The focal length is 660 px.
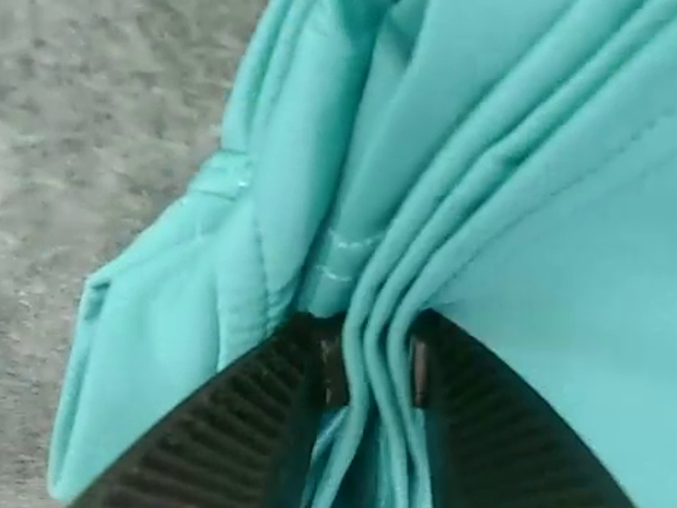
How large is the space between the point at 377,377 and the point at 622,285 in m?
0.049

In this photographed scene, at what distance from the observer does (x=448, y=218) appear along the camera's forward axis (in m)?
0.106

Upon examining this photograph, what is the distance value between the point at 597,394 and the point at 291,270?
0.073 m

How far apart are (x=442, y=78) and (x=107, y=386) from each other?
3.65 inches

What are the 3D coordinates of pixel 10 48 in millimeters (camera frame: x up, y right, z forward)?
(32, -51, 107)

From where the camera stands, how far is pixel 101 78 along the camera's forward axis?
0.109 meters

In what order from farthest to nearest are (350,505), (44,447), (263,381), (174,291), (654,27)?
1. (44,447)
2. (350,505)
3. (174,291)
4. (263,381)
5. (654,27)

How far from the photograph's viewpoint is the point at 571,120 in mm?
93

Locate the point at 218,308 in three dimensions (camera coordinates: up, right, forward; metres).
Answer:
(-0.010, -0.022, 0.124)

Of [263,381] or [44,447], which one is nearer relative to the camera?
[263,381]

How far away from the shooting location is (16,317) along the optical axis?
0.146 metres

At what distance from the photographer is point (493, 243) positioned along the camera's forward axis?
0.371 ft

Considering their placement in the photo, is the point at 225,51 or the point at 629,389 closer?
the point at 225,51

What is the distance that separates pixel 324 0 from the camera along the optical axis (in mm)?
89

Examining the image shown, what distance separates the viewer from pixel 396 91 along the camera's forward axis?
0.310ft

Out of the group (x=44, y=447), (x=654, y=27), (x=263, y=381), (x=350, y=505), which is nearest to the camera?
(x=654, y=27)

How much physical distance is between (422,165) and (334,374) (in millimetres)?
41

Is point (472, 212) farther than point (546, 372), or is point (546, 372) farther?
point (546, 372)

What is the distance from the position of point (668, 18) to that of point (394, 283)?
0.195 feet

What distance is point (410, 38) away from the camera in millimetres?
91

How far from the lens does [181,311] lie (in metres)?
0.127

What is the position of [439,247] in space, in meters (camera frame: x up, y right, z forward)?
(0.001, 0.017, 0.111)

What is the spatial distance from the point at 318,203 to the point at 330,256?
0.46 inches
